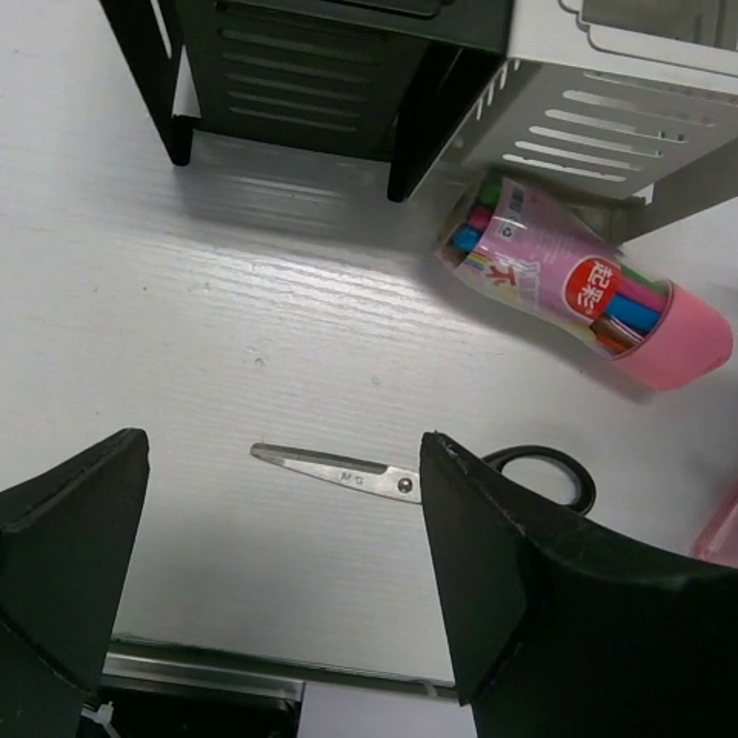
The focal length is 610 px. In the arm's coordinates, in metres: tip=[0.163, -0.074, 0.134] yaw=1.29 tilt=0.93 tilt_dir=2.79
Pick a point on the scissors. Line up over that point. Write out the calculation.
Scissors: at (394, 483)
Spot straight below the gripper: (266, 422)
Offset right in the image ~ 0.059 m
Offset up in the image ~ -0.028 m
Image right, in the arm's axes = (cos(yaw), sin(yaw)) = (cos(1.29), sin(1.29)) = (0.277, 0.961)
Image up, in the arm's axes = (-sin(yaw), cos(yaw)) = (-0.961, 0.277)
Move = offset right * image right + offset up * image up = 0.059 * (0.277, 0.961) + (-0.028) * (-0.961, 0.277) = (0.043, 0.049) m
Target = tip + move = (0.163, -0.074) + (0.043, 0.049) = (0.206, -0.025) m
Distance to move = sqrt(0.043**2 + 0.049**2) = 0.065 m
Lined up before the move (within 0.02 m)? 0.065 >= 0.02, so no
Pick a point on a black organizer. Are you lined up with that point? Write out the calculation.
Black organizer: at (377, 80)
Spot straight below the gripper: (266, 422)
Offset right in the image ~ 0.033 m
Offset up in the image ~ 0.115 m
Image right, in the arm's axes = (cos(yaw), sin(yaw)) = (cos(1.29), sin(1.29)) = (0.277, 0.961)
Image up, in the arm's axes = (-sin(yaw), cos(yaw)) = (-0.961, 0.277)
Move = offset right * image right + offset up * image up = 0.033 * (0.277, 0.961) + 0.115 * (-0.961, 0.277) = (-0.101, 0.064) m
Target = tip + move = (0.163, -0.074) + (-0.101, 0.064) = (0.062, -0.010) m
Distance to move = sqrt((-0.101)**2 + 0.064**2) = 0.120 m
Lined up (within 0.02 m)? 0.120 >= 0.02, so no
